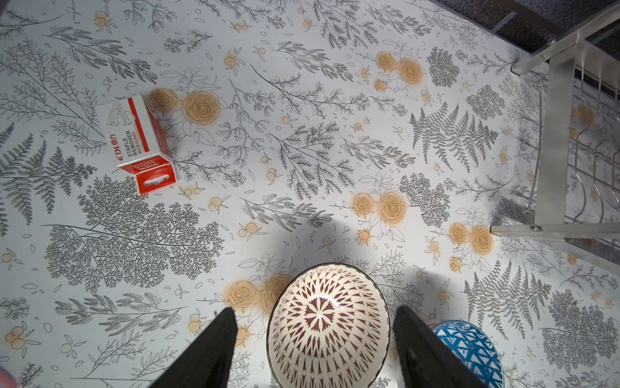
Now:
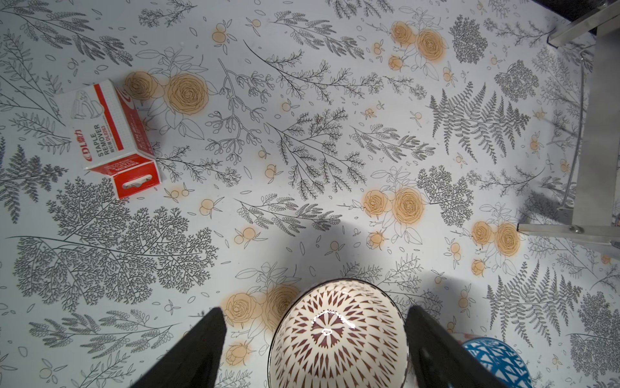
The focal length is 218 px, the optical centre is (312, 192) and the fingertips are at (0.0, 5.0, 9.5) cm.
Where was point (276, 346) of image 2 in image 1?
[273, 328]
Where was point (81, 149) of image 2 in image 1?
[114, 150]
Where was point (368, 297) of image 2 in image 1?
[355, 283]
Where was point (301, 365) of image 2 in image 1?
[295, 345]
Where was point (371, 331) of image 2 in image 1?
[358, 315]
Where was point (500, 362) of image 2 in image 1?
[473, 346]
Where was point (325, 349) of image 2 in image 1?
[317, 333]
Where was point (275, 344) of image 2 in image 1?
[272, 327]
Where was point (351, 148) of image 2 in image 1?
[342, 156]
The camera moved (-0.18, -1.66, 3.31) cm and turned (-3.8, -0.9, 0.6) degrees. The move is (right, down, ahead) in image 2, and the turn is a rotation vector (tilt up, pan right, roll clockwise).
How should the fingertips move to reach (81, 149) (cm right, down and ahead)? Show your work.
In image 1: (114, 150)
Lens distortion: small
Without the rotation = (114, 150) rotated by (3.8, 0.9, -0.6) degrees = (117, 138)
Disparity in x = 117 - 81 = 36 px
Pixels from centre = 117 - 312 = -195 px
Depth = (focal length * move right - pixels from centre * move ahead) / disparity = (218 * (-0.18) - (-195) * 3.31) / 36 = (-39.24 - (-645.45)) / 36 = 606.21 / 36 = 16.8 cm
Right of the camera: about -17.9 cm
Down from the camera: about -3.1 cm
From the fingertips = (right, down, depth) - fingertips = (-17.9, -3.1, 16.8) - (0.0, 5.0, 9.5) = (-17.9, -8.1, 7.3) cm
Between the fingers? no
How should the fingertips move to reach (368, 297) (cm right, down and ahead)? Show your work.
In image 1: (355, 283)
Lens distortion: small
Without the rotation = (355, 283) rotated by (3.8, 0.9, -0.6) degrees = (358, 266)
Disparity in y = 266 - 297 = -31 px
Pixels from centre = 266 - 192 = 74 px
Depth = (focal length * move down - pixels from centre * move ahead) / disparity = (218 * (-1.66) - 74 * 3.31) / (-31) = (-361.88 - 244.94) / (-31) = -606.82 / (-31) = 19.6 cm
Right of the camera: about 5.0 cm
Down from the camera: about 8.8 cm
From the fingertips = (right, down, depth) - fingertips = (5.0, 8.8, 19.6) - (0.0, 5.0, 9.5) = (5.0, 3.8, 10.1) cm
Between the fingers? no
